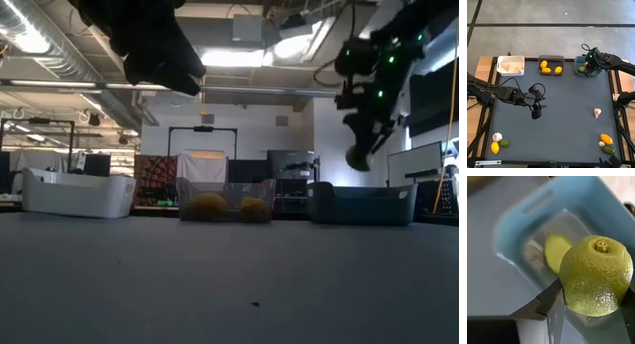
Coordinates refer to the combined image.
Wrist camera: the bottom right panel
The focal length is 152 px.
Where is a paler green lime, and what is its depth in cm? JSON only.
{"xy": [554, 250], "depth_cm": 20.0}
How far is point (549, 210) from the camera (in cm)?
21.9
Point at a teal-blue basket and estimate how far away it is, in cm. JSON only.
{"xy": [517, 227], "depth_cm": 18.7}
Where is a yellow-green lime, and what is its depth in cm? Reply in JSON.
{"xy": [596, 275], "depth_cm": 8.2}
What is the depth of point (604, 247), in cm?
9.1
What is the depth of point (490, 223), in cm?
22.4
